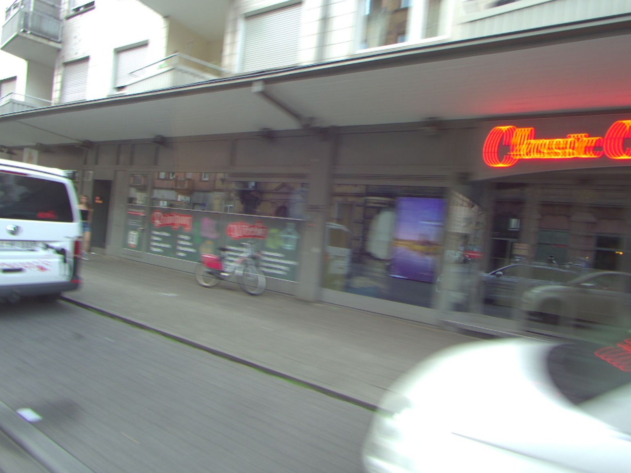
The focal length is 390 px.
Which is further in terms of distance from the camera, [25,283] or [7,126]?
[7,126]

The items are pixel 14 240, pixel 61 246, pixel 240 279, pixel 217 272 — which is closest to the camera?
pixel 14 240

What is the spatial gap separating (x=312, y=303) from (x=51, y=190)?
15.0 ft

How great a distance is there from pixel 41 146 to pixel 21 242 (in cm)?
1146

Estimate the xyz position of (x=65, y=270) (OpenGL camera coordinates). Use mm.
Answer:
(-3542, -469, -5608)

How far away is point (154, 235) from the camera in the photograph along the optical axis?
1069 centimetres

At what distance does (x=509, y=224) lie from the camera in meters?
15.2

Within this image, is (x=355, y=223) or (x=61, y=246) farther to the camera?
(x=355, y=223)

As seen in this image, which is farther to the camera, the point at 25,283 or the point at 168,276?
the point at 168,276

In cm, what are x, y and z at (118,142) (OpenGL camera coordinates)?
(-587, 269, -1185)

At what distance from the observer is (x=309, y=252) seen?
7.77 m

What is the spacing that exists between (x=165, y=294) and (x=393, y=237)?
435 centimetres

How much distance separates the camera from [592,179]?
5692 mm

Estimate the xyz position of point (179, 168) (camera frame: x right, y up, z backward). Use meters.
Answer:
(-3.53, 1.70, -10.24)

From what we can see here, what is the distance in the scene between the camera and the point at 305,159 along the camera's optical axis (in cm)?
812

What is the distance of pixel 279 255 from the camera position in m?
8.26

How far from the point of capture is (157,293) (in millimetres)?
7277

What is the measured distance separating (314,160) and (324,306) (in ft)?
9.14

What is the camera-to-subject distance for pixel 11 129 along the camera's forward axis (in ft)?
40.9

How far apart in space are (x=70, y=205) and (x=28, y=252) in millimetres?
829

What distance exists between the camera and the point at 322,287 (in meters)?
7.69

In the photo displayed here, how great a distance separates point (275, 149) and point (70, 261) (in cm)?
447

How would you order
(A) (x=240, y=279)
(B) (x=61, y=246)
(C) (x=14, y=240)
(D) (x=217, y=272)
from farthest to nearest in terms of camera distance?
(D) (x=217, y=272), (A) (x=240, y=279), (B) (x=61, y=246), (C) (x=14, y=240)
